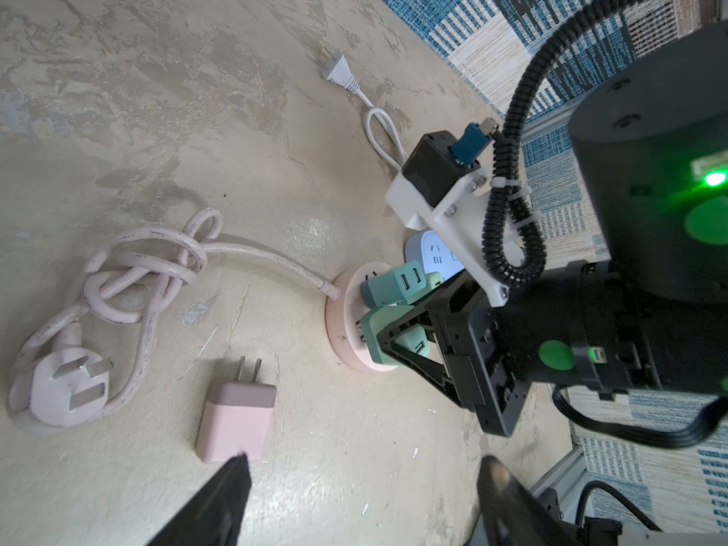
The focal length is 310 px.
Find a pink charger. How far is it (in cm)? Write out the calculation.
Pixel: (237, 410)
Opposite edges: (205, 405), (271, 419)
Span in the image = sqrt((271 - 205)^2 + (419 - 405)^2) = 67 px
Actual span: about 4.4 cm
Distance from the camera = focal length * actual span / span in the image = 310 * 4.4 / 67 = 20.4 cm
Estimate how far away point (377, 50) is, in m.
0.440
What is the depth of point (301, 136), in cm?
31.4
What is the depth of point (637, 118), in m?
0.089
